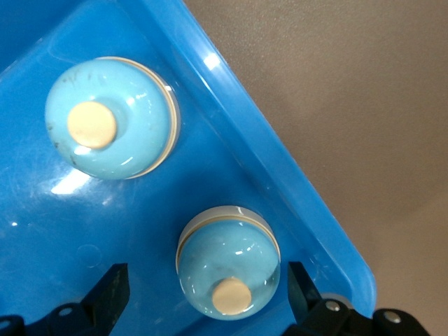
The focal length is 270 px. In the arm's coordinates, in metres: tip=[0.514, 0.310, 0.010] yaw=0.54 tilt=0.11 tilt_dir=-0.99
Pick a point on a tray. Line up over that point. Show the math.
Tray: pixel (71, 224)
Spot straight below the gripper: (207, 267)
Error right in the picture ≈ -0.086 m
Error up in the picture ≈ 0.025 m
Picture right, in the arm's axes = (cos(yaw), sin(yaw)) = (cos(0.54), sin(0.54)) = (0.858, 0.514)
Picture up, in the arm's axes = (-sin(yaw), cos(yaw)) = (-0.514, 0.858)
Move = error right × picture right + error up × picture up = -0.086 × (0.858, 0.514) + 0.025 × (-0.514, 0.858) = (-0.087, -0.023) m
Target = tip + move = (0.514, 0.310) + (-0.087, -0.023) = (0.427, 0.287) m
Length of the move = √((-0.087)² + (-0.023)²) = 0.090 m
Already lined up (within 0.02 m)? 0.090 ≥ 0.02, so no
